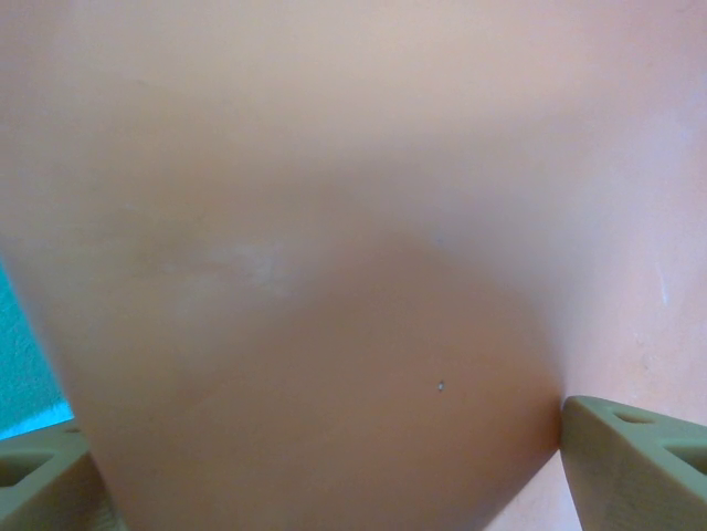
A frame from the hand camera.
(1) How far back from the lens is the spot at <49, 497>? Round it.
Solution: Looks like 6cm.
(2) How far back from the lens is the spot at <23, 439>? Round it.
Solution: Looks like 8cm.
(3) How far back from the lens is the spot at <95, 475>? Round it.
Solution: Looks like 7cm.
(4) How far back from the lens is the spot at <34, 506>? Round it.
Solution: Looks like 6cm.
(5) How far back from the lens is the spot at <93, 467>? Round it.
Solution: Looks like 7cm.
(6) How far back from the lens is the spot at <594, 427>? Round it.
Solution: Looks like 8cm.
(7) Checking: how far is the spot at <626, 445> from my camera right now? Round it.
Solution: Somewhere near 7cm.
(8) Next, the distance between the spot at <626, 445> and the spot at <93, 467>. Round it.
Solution: Straight line: 9cm.
